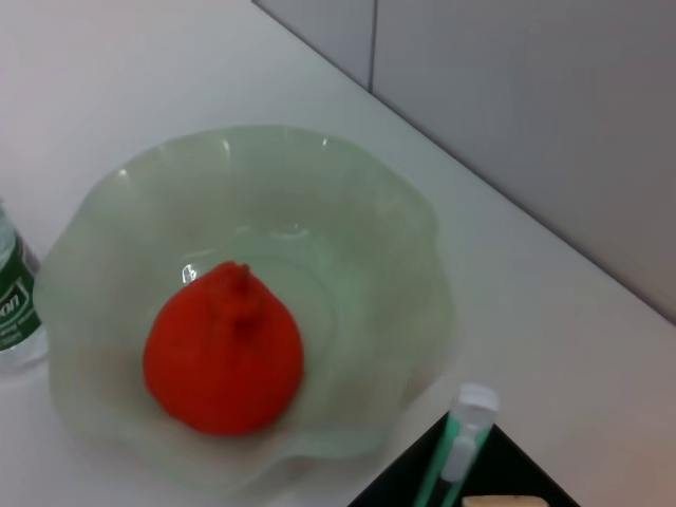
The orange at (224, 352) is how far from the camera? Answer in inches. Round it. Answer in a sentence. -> The camera sees the orange at (224, 352) at a depth of 12 inches.
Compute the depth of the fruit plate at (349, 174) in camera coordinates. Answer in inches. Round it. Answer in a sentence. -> The distance between the lens and the fruit plate at (349, 174) is 16 inches.
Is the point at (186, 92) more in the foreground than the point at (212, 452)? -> No
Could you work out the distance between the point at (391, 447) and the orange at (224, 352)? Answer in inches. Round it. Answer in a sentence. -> Going straight from the point at (391, 447) to the orange at (224, 352) covers 4 inches.
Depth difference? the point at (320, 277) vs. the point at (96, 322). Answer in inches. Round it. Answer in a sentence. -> The additional distance from the camera to the point at (320, 277), beyond the point at (96, 322), is 2 inches.
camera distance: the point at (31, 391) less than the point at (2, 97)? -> Yes
